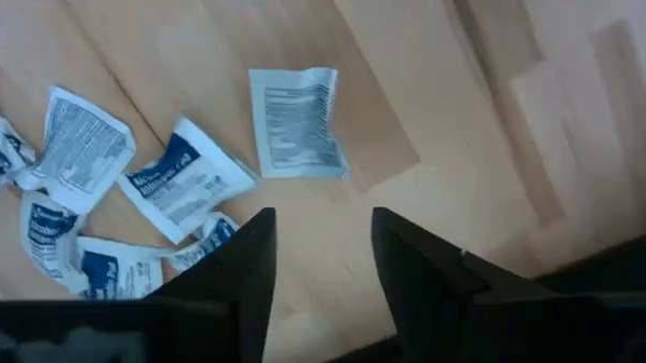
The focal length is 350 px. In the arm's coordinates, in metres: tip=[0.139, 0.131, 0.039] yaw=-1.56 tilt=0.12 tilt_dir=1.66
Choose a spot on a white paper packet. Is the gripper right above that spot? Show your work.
White paper packet: at (121, 266)
Spot straight below the gripper: (337, 167)
Gap right in the image ~ -0.108 m
Gap up in the image ~ -0.057 m
Image right, in the arm's axes = (cos(yaw), sin(yaw)) = (cos(-1.56), sin(-1.56)) = (0.011, -1.000)
Image up, in the arm's axes = (-sin(yaw), cos(yaw)) = (1.000, 0.011)
Move = gap right * image right + gap up * image up = -0.108 * (0.011, -1.000) + (-0.057) * (1.000, 0.011) = (-0.058, 0.107) m
Goal = tip + move = (0.139, 0.131) + (-0.058, 0.107) = (0.081, 0.238) m
Distance to move = sqrt((-0.058)**2 + 0.107**2) = 0.122 m
Lined up (within 0.02 m)? 0.122 >= 0.02, so no
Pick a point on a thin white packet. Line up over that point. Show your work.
Thin white packet: at (90, 147)
Spot straight below the gripper: (337, 167)
Gap right in the image ~ -0.110 m
Gap up in the image ~ 0.008 m
Image right, in the arm's axes = (cos(yaw), sin(yaw)) = (cos(-1.56), sin(-1.56)) = (0.011, -1.000)
Image up, in the arm's axes = (-sin(yaw), cos(yaw)) = (1.000, 0.011)
Move = gap right * image right + gap up * image up = -0.110 * (0.011, -1.000) + 0.008 * (1.000, 0.011) = (0.007, 0.110) m
Goal = tip + move = (0.139, 0.131) + (0.007, 0.110) = (0.146, 0.241) m
Distance to move = sqrt(0.007**2 + 0.110**2) = 0.110 m
Lined up to begin with (within 0.02 m)? 0.110 >= 0.02, so no
